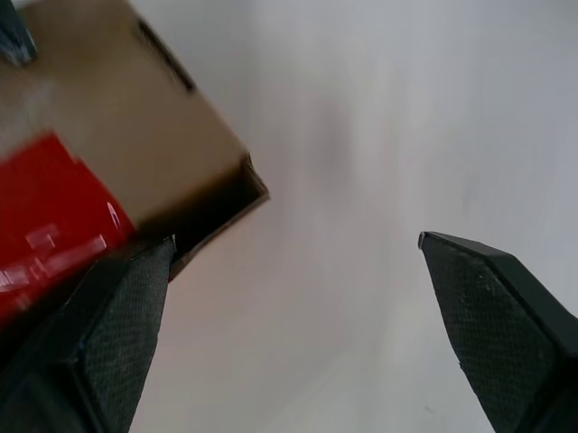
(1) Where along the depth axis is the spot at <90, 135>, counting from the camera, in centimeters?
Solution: Around 10.3 centimeters.
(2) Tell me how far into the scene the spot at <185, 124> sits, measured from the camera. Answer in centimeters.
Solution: Depth: 10.7 centimeters.
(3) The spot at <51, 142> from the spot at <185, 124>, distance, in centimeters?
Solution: Best guess: 3.8 centimeters.
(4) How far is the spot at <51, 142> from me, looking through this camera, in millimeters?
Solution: It's about 101 millimeters away.
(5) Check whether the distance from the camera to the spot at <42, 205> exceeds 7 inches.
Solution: no
